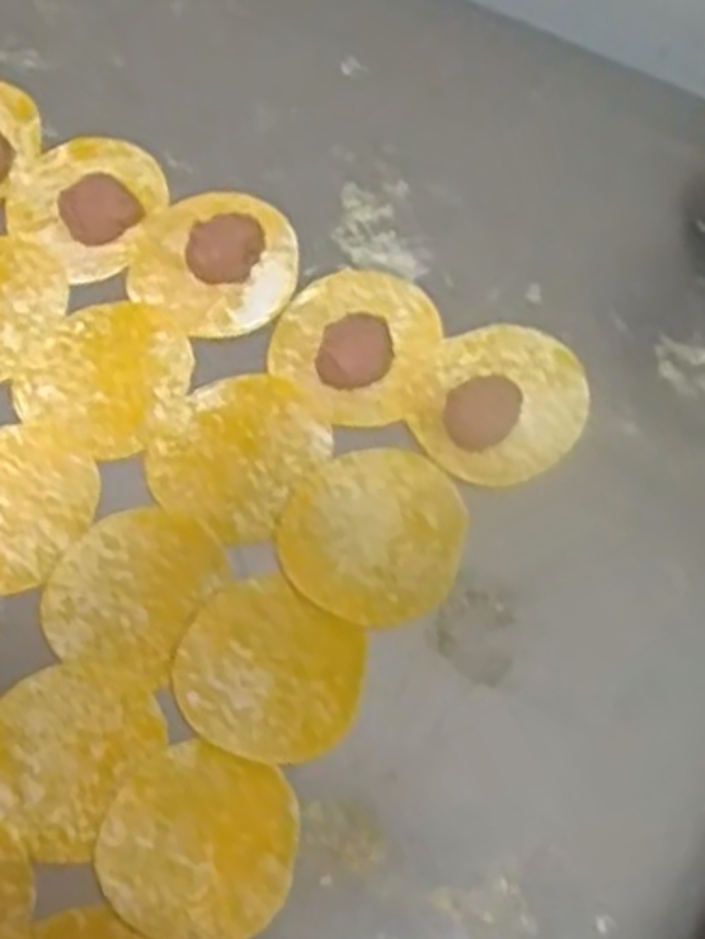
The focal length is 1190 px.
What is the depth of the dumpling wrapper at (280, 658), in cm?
52.3
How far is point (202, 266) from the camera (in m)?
0.58
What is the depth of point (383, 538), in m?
0.54
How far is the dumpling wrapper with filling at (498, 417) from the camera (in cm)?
55.0
